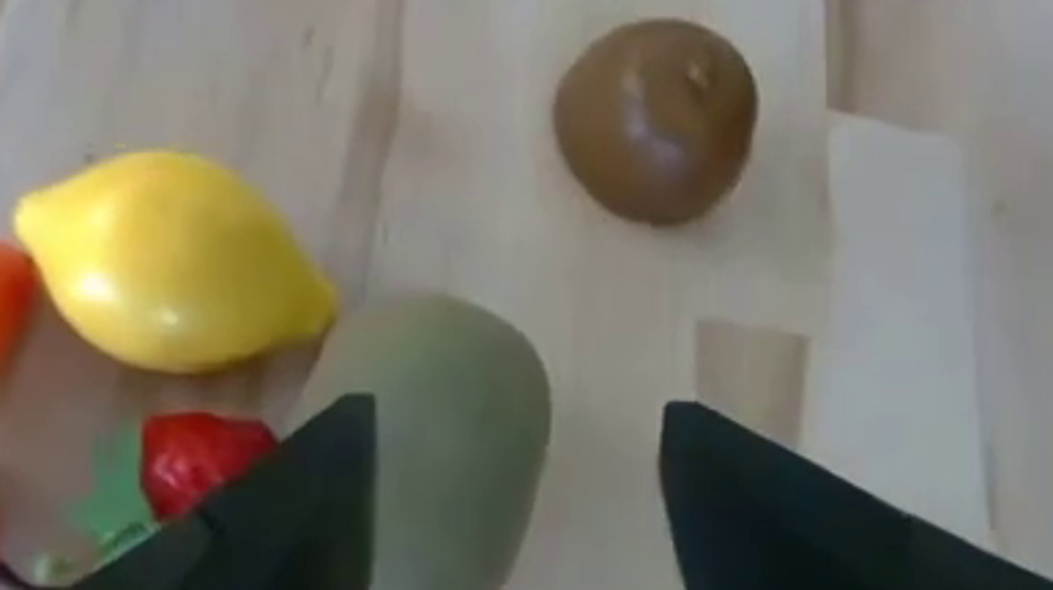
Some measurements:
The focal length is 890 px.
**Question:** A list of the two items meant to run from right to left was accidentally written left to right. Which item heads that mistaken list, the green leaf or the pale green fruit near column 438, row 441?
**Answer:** the green leaf

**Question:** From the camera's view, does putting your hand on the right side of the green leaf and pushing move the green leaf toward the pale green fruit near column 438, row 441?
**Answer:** no

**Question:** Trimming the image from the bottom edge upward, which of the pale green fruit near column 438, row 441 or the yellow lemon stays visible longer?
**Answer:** the yellow lemon

